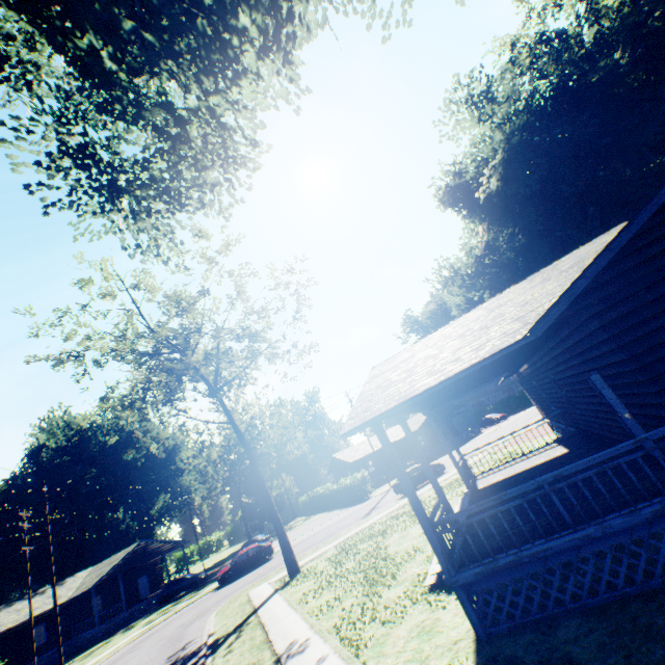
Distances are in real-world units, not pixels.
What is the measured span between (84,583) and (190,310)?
121ft

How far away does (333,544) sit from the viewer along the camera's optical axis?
21219 mm

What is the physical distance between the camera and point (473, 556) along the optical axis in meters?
7.34

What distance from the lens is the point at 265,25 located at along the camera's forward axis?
9680 mm

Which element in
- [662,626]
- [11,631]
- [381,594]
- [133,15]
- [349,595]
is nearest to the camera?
[662,626]

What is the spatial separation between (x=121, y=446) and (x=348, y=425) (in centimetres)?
6304

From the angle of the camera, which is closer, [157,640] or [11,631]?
[157,640]

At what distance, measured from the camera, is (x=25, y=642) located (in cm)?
3039

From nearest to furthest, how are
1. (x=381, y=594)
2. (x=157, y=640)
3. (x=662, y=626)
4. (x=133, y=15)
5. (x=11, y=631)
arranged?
(x=662, y=626) < (x=381, y=594) < (x=133, y=15) < (x=157, y=640) < (x=11, y=631)

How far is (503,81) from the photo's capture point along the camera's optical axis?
2059 cm

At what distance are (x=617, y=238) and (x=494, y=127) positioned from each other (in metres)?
19.2

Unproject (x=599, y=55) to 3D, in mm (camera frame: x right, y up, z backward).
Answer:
(12913, 13416, -16109)

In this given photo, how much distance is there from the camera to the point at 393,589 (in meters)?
10.4

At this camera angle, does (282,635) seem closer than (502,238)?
Yes

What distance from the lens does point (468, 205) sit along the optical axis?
24500 mm

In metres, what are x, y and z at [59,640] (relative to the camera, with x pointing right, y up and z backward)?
(-16.59, -18.73, -20.22)

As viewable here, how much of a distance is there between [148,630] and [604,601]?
30.3m

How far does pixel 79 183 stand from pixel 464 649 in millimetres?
19477

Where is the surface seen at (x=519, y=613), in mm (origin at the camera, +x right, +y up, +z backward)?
(3464, -5220, -6176)

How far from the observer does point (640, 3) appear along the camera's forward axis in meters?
10.9

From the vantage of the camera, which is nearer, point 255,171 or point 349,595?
point 349,595

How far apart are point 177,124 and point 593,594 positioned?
1784cm

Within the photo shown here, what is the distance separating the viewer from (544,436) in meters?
22.8
